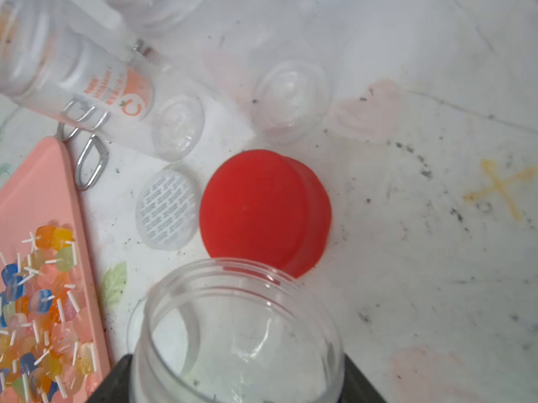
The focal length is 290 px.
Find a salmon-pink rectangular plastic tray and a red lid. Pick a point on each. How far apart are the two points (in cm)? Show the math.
Salmon-pink rectangular plastic tray: pixel (36, 199), depth ~ 32.2 cm
Red lid: pixel (264, 210), depth ~ 14.4 cm
Difference in the image plane ~ 23.5 cm
Depth difference = 32.2 - 14.4 = 17.8 cm
Straight-line distance = sqrt(difference in the image plane**2 + depth difference**2) = sqrt(23.5**2 + 17.8**2) = 29.5 cm
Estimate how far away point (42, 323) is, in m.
0.271
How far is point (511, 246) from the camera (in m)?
0.119
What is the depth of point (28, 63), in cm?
13.0
